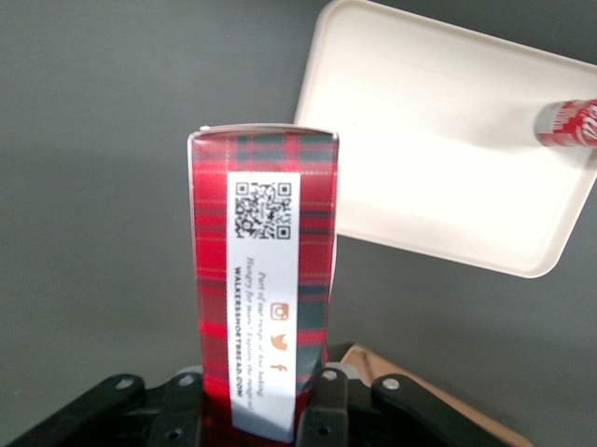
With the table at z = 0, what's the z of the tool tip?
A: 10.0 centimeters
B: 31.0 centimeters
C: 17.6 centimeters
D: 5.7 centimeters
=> B
